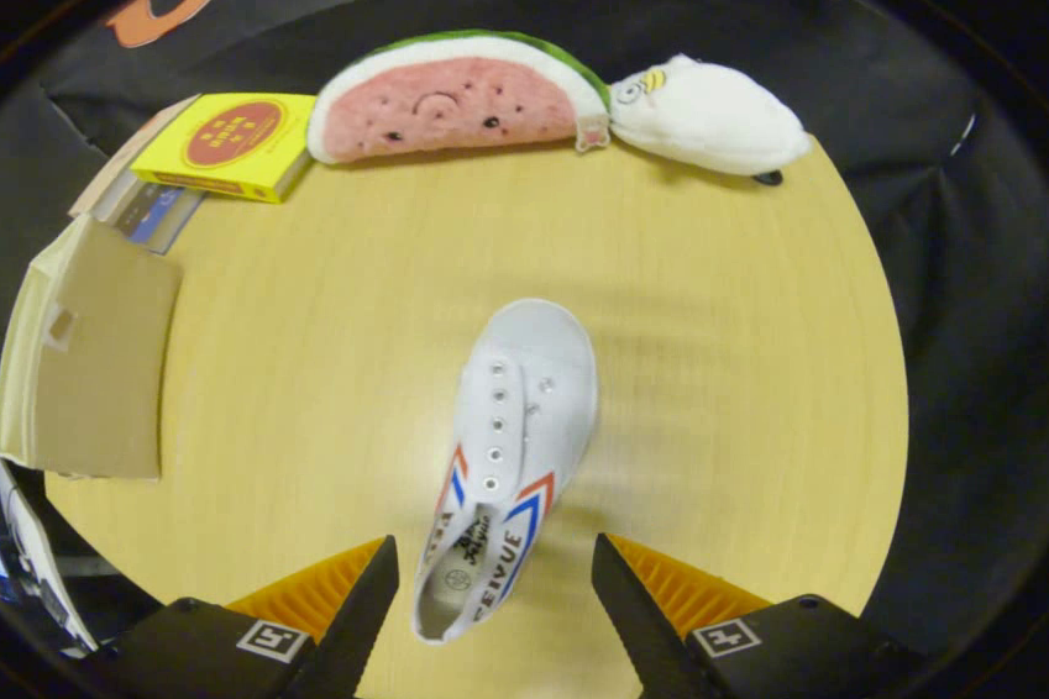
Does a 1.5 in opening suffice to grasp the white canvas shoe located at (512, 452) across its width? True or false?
False
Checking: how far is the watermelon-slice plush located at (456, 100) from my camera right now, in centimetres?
24.9 cm
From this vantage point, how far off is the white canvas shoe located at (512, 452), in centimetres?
20.1 cm
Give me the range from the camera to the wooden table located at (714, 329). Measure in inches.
10.2 in
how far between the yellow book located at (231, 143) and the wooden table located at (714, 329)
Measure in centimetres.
55.0 cm
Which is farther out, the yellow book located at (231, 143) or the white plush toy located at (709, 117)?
The yellow book
